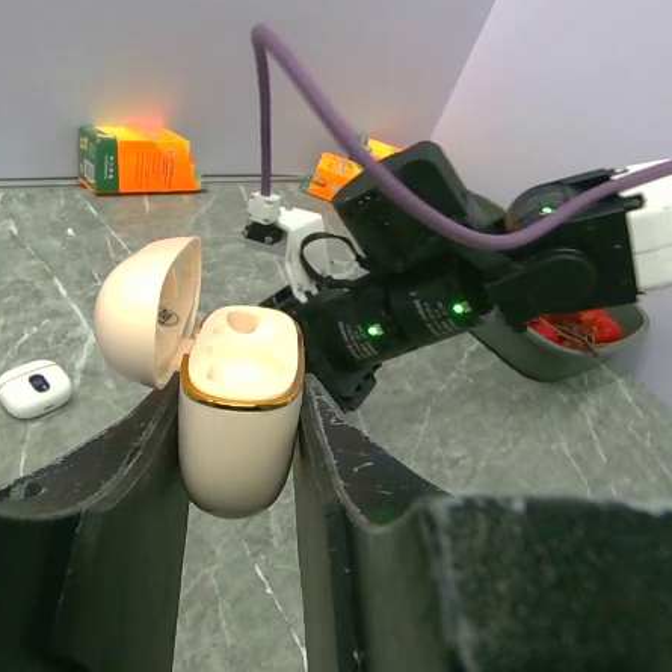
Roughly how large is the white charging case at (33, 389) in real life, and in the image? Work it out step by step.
Real span ≈ 5.2 cm
Endpoints: (1, 403), (66, 375)
Span in the image = √((66 - 1)² + (403 - 375)²) = 71 px
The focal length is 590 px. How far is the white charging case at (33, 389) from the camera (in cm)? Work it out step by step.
Depth = focal length × real span / span in the image = 590 × 5.2 / 71 = 43.2 cm
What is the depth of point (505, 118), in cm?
91.4
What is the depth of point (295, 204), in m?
0.865
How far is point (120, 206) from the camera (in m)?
0.733
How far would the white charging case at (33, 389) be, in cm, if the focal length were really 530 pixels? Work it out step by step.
Depth = focal length × real span / span in the image = 530 × 5.2 / 71 = 38.8 cm
